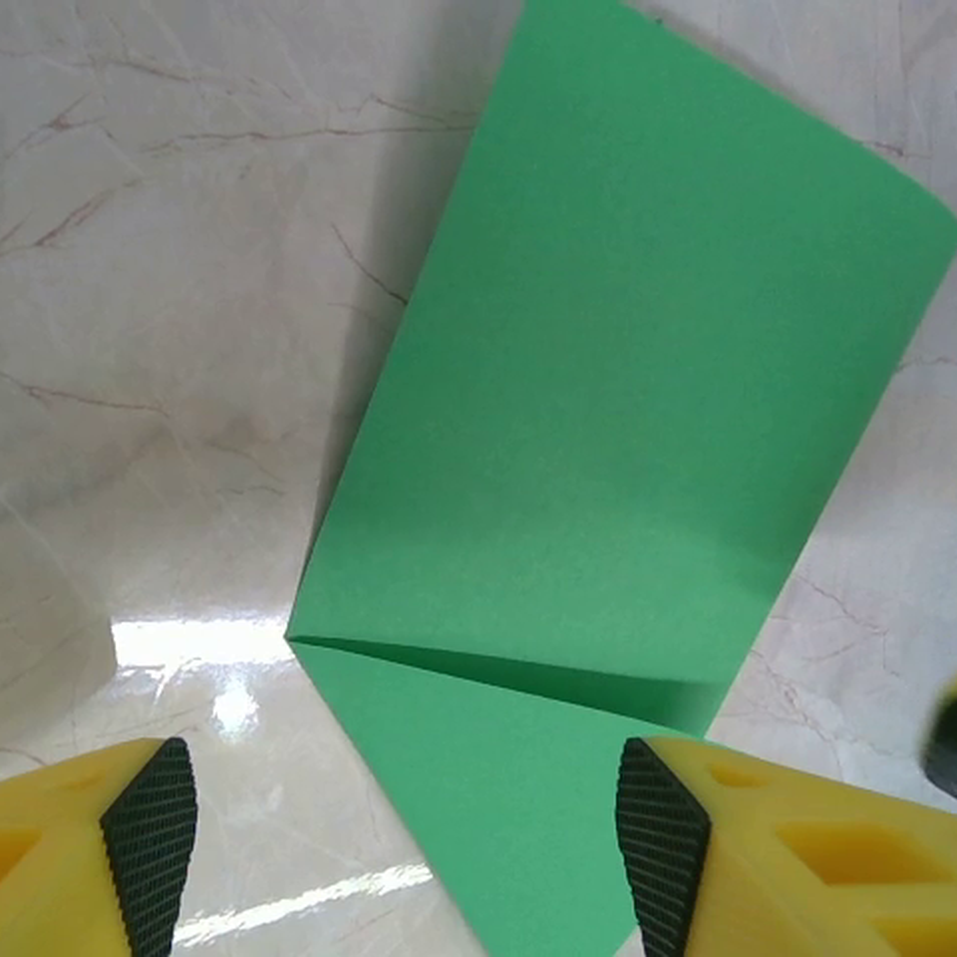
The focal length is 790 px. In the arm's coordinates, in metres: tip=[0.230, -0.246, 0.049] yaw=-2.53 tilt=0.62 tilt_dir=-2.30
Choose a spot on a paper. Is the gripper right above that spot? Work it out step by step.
Paper: pixel (629, 441)
Spot straight below the gripper: (277, 659)
Offset right in the picture ≈ 0.078 m
Offset up in the picture ≈ 0.021 m
Picture right, in the arm's axes = (cos(yaw), sin(yaw)) = (cos(-2.53), sin(-2.53)) = (-0.819, -0.574)
Picture up, in the arm's axes = (-sin(yaw), cos(yaw)) = (0.574, -0.819)
Move = offset right × picture right + offset up × picture up = 0.078 × (-0.819, -0.574) + 0.021 × (0.574, -0.819) = (-0.052, -0.062) m
New position = tip + move = (0.230, -0.246) + (-0.052, -0.062) = (0.178, -0.308) m
Length of the move = √((-0.052)² + (-0.062)²) = 0.081 m
Lined up (within 0.02 m)? 0.081 ≥ 0.02, so no
